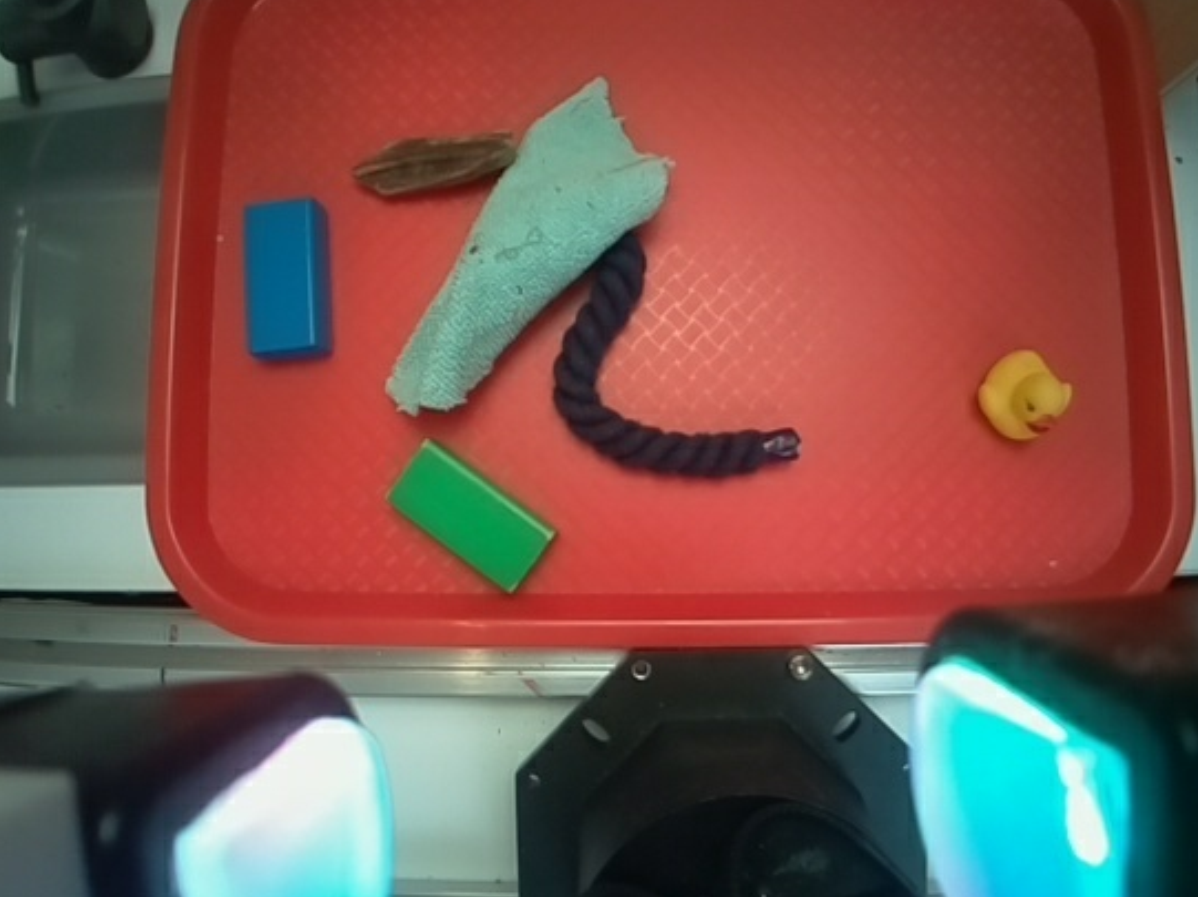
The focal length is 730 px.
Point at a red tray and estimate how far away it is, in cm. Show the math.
Location: (873, 52)
Endpoints: (158, 283), (1176, 283)
Span in the image = 1176 - 158 = 1018 px
True span: about 41.7 cm
Distance = focal length * true span / span in the image = 730 * 41.7 / 1018 = 29.9 cm
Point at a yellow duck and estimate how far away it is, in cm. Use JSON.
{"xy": [1021, 393], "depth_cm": 29.2}
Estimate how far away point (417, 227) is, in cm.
30.0
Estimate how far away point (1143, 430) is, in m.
0.298
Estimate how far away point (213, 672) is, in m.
0.294
